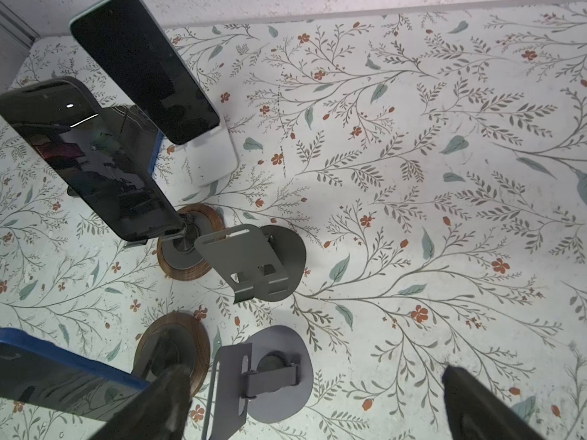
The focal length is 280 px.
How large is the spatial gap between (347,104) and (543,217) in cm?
25.3

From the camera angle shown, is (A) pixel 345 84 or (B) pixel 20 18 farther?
(B) pixel 20 18

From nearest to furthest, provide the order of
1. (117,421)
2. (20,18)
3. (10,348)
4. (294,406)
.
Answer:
(117,421), (10,348), (294,406), (20,18)

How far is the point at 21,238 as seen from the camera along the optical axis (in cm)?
46.3

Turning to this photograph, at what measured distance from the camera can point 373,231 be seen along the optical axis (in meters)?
0.305

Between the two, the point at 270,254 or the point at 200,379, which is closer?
the point at 270,254

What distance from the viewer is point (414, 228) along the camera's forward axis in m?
0.293

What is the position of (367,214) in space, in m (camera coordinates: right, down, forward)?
(0.085, -0.006, 0.313)

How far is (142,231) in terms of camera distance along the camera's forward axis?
30.2 cm

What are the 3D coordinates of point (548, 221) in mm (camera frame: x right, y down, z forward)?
(254, 1, 255)

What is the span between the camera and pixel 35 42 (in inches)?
27.14

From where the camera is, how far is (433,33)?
36.3 centimetres

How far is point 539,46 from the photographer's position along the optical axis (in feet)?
1.027

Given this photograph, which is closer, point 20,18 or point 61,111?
point 61,111

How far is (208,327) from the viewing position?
32.9 centimetres

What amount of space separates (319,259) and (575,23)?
407mm

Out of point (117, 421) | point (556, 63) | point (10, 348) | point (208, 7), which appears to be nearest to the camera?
point (117, 421)

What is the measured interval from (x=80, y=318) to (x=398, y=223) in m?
0.415

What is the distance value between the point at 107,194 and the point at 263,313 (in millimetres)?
186

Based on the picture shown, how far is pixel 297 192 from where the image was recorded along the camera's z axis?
1.145 ft

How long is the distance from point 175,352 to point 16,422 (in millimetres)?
230

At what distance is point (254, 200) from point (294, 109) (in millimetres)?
133

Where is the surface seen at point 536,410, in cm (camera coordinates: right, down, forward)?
(20.7, 15.2, 21.7)
